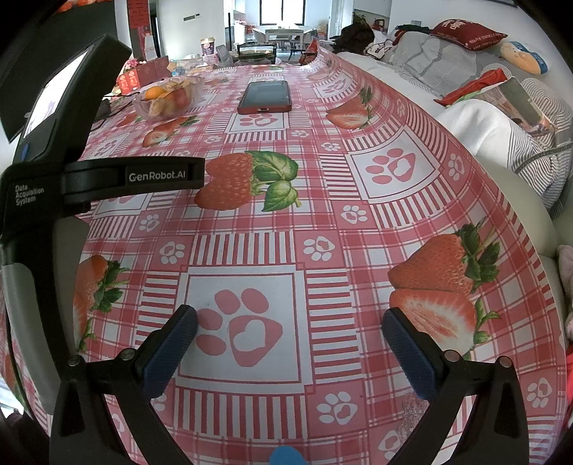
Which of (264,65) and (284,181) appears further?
(264,65)

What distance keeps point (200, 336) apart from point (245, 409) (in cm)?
4.6

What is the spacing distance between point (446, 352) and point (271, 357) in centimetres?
8.1

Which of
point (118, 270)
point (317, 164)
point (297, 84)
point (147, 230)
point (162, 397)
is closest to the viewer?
point (162, 397)

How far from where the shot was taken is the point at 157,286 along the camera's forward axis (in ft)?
0.393

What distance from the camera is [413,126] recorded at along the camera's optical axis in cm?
15.1

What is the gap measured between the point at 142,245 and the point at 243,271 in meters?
0.082

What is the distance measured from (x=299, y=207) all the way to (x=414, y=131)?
12.5cm

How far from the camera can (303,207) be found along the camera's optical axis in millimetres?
156

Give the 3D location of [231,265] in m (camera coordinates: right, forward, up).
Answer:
(-0.035, 0.130, -0.013)

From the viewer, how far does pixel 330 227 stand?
146 millimetres

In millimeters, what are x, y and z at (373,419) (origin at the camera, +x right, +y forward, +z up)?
(42, 78, -86)

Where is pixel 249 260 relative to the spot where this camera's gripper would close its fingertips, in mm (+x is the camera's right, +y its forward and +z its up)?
(-25, 3, 26)

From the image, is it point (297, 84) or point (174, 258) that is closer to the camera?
point (174, 258)

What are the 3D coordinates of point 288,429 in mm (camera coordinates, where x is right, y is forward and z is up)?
(0, 77, -88)

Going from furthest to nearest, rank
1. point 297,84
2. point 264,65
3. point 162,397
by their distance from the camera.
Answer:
point 264,65 > point 297,84 > point 162,397

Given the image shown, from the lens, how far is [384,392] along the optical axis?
86 millimetres

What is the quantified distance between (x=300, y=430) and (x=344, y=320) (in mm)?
63

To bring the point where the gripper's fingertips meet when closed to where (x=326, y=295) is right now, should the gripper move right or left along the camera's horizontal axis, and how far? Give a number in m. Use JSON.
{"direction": "right", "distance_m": 0.020}

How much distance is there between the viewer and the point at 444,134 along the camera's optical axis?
11.7cm

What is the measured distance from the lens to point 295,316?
11.3 cm

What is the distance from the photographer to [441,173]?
128 mm

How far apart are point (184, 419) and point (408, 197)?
0.204 m

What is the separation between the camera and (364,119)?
222 millimetres

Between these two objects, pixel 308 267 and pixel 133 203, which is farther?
pixel 133 203

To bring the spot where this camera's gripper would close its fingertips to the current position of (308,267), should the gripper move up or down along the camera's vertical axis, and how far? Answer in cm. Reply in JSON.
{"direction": "up", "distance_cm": 2.3}

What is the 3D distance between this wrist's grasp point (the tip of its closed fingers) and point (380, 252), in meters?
0.066
